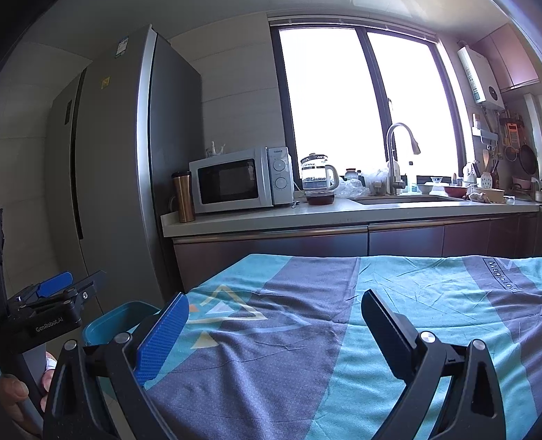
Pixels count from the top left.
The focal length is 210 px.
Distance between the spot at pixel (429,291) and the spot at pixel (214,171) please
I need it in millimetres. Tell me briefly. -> Estimated: 876 millimeters.
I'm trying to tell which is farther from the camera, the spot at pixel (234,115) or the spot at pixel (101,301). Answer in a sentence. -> The spot at pixel (234,115) is farther.
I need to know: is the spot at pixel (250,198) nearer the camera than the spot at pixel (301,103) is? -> yep
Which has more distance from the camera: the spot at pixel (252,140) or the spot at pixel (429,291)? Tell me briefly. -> Farther: the spot at pixel (252,140)
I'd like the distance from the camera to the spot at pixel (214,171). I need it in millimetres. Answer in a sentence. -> It's 899 millimeters away.
